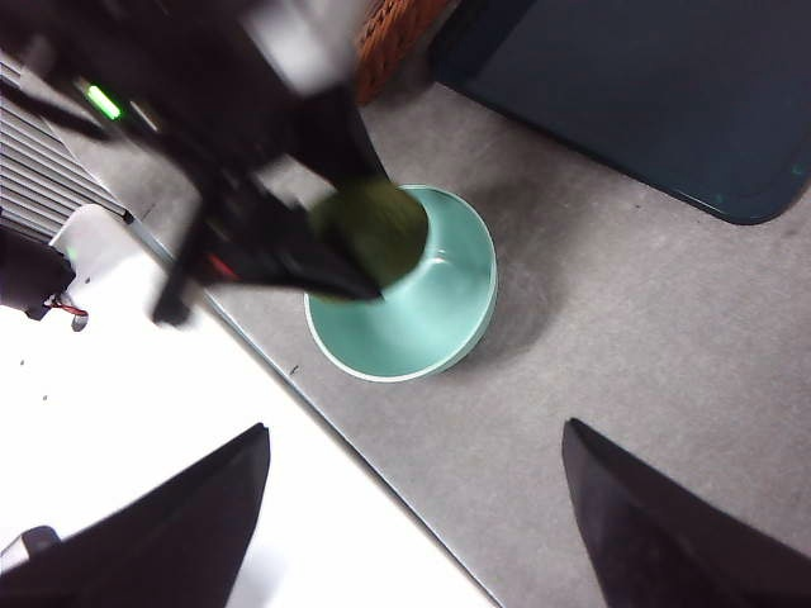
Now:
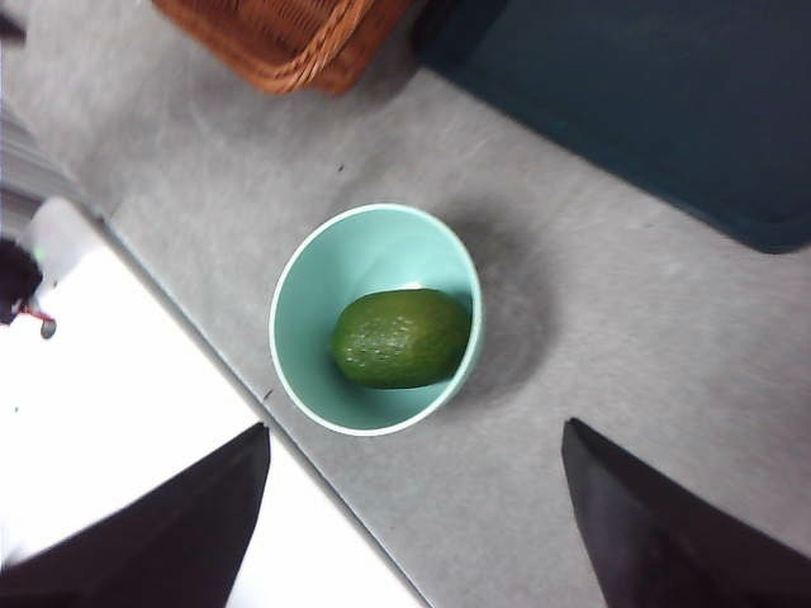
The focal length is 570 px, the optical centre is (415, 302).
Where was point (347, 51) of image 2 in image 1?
[372, 65]
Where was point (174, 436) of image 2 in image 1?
[203, 411]
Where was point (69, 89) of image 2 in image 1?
hidden
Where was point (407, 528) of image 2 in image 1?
[426, 480]
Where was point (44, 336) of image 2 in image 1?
[75, 328]
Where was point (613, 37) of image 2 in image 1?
[602, 53]
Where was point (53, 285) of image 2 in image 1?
[86, 282]
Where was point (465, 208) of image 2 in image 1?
[478, 197]
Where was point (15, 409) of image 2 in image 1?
[44, 397]
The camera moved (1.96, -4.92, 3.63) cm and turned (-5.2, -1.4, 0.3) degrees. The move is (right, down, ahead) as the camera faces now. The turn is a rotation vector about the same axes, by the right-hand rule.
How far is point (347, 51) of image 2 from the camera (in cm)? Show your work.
Match in image 1: (372, 65)
Lens distortion: small
Corrected for the turn = (372, 65) rotated by (5.2, 1.4, -0.3) degrees = (383, 2)
Shift in y = 2 - 51 = -49 px
Pixels from centre = 2 - 302 = -300 px
Depth = (focal length · move down - pixels from centre · move ahead) / shift = (570 · (-4.92) - (-300) · 3.63) / (-49) = (-2804.4 - (-1089)) / (-49) = -1715.4 / (-49) = 35.0 cm
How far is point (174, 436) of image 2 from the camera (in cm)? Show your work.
Match in image 1: (203, 411)
Lens distortion: small
Corrected for the turn = (203, 411) rotated by (5.2, 1.4, -0.3) degrees = (222, 358)
Shift in y = 358 - 436 = -78 px
Pixels from centre = 358 - 302 = 56 px
Depth = (focal length · move down - pixels from centre · move ahead) / shift = (570 · (-4.92) - 56 · 3.63) / (-78) = (-2804.4 - 203.28) / (-78) = -3007.68 / (-78) = 38.6 cm
